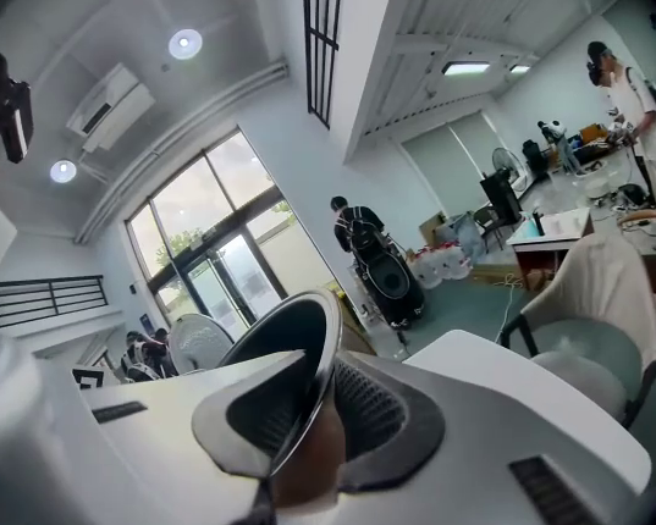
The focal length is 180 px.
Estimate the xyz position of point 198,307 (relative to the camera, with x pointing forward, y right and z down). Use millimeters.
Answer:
(3029, -2474, 868)

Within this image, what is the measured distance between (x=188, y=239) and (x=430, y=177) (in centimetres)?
489.7

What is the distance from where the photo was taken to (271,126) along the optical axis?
295.3 centimetres

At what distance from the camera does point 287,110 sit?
9.641 feet

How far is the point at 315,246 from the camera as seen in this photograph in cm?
305.7

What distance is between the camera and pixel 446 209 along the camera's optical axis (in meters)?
3.14

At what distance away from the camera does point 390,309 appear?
198.5 cm

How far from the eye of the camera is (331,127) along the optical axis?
249.4 centimetres

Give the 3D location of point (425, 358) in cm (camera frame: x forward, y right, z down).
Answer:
(48.6, 29.5, 28.7)

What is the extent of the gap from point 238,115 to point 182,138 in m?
1.25

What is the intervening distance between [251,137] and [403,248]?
138.86 inches

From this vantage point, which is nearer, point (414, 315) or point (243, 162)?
point (414, 315)

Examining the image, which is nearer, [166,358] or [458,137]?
[166,358]

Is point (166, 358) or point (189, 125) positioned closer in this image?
point (166, 358)

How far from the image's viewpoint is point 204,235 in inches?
121.25

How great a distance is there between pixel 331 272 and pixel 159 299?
12.074 ft

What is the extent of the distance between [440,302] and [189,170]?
5.04m

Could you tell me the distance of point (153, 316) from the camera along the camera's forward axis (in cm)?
272.7

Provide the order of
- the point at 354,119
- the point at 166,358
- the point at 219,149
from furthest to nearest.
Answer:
1. the point at 219,149
2. the point at 354,119
3. the point at 166,358

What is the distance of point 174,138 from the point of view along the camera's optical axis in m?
2.46

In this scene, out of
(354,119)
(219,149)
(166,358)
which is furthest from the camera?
(219,149)

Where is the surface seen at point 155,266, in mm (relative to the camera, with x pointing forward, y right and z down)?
(3030, -3661, 103)

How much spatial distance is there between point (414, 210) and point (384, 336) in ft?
7.40
